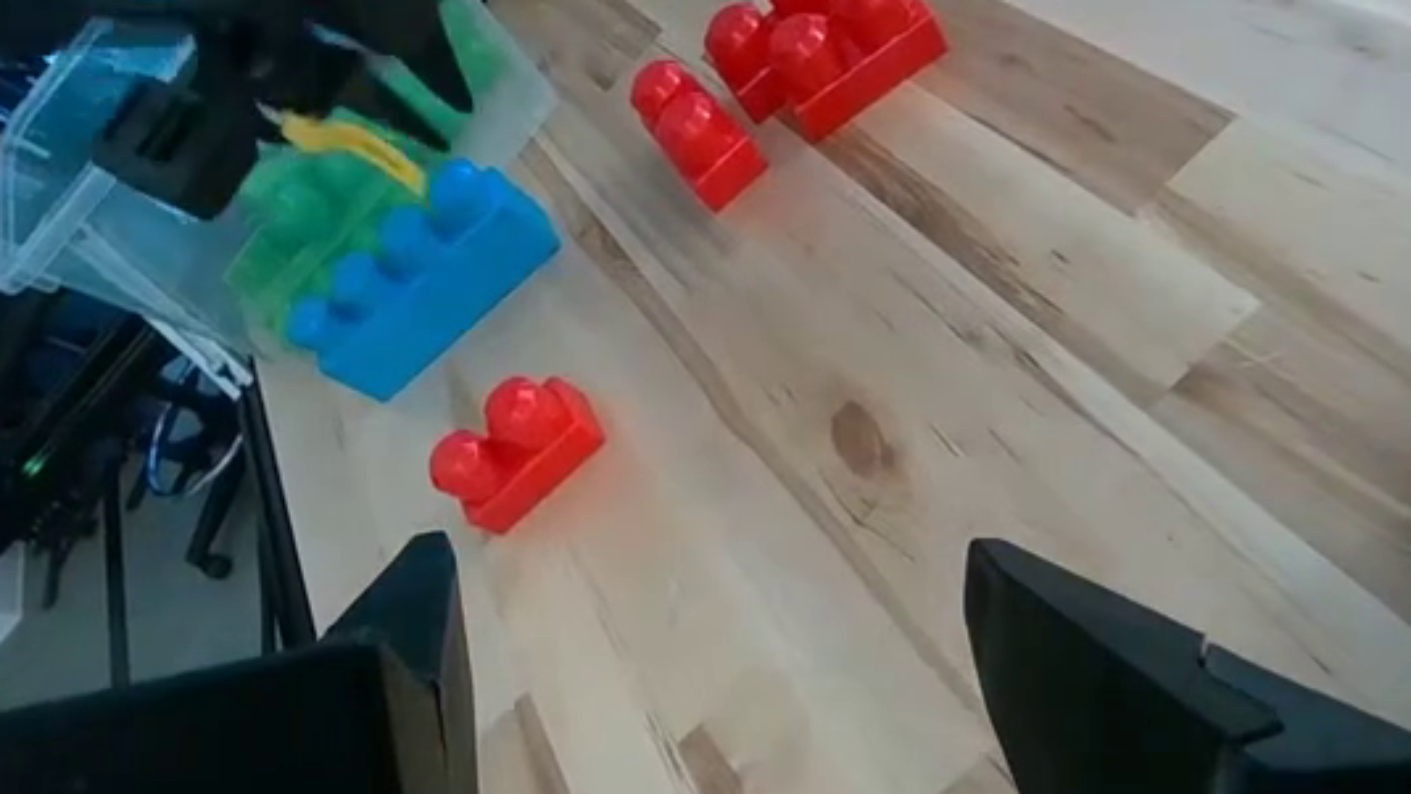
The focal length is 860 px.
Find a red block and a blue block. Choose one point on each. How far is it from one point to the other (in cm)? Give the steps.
Red block: pixel (499, 473), depth ≈ 33.5 cm
Blue block: pixel (465, 244), depth ≈ 38.7 cm
Difference across the image ≈ 10.6 cm
Depth difference = 38.7 − 33.5 = 5.2 cm
Straight-line distance = √(difference across the image² + depth difference²) = √(10.6² + 5.2²) = 11.8 cm
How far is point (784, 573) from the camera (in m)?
0.282
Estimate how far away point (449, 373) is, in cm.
42.2
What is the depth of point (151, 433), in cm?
231.9
